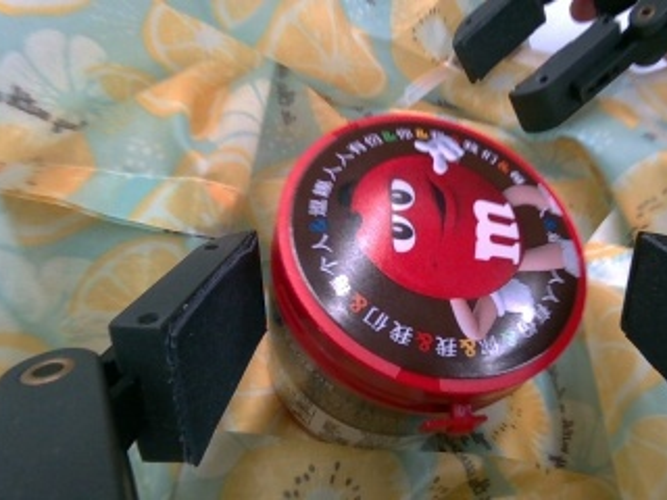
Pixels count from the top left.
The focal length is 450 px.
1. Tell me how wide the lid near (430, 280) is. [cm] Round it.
6 cm.
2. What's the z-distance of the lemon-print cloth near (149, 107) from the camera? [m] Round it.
0.12 m.
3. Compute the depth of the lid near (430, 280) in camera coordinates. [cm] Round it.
8 cm.
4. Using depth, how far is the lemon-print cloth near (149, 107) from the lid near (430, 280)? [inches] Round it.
4 in.
